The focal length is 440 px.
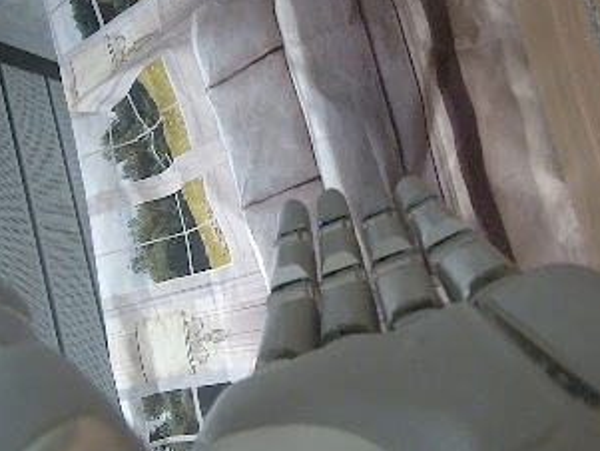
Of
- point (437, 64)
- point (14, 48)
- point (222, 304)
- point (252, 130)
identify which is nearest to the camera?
point (437, 64)

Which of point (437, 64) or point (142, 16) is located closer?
point (437, 64)

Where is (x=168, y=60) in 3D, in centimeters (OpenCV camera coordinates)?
(-21.7, -24.8, 73.6)

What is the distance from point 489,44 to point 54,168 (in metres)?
1.654

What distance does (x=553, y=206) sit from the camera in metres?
0.599

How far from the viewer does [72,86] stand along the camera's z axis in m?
0.915

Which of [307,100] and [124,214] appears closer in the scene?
[307,100]

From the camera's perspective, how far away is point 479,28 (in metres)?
0.616

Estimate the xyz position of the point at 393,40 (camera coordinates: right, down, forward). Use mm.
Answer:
(132, -238, 628)

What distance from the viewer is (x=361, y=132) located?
0.633 meters

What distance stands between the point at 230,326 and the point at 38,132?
139.5 centimetres

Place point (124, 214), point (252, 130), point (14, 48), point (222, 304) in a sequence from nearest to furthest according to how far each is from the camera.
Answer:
point (252, 130)
point (222, 304)
point (124, 214)
point (14, 48)

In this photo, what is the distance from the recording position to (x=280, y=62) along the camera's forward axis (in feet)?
2.162

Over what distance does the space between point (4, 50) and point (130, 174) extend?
4.105 feet

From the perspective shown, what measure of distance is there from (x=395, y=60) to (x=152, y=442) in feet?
2.466

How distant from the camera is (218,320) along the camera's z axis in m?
0.793

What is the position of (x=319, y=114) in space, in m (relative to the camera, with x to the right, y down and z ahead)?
(0.029, -0.146, 0.642)

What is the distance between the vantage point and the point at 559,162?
0.589m

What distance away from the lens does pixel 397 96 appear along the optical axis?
63.1 cm

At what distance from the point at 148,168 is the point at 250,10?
34.4 cm

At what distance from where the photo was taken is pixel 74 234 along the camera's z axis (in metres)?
1.721

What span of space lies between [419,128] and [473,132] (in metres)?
0.074

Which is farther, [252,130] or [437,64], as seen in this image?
[252,130]
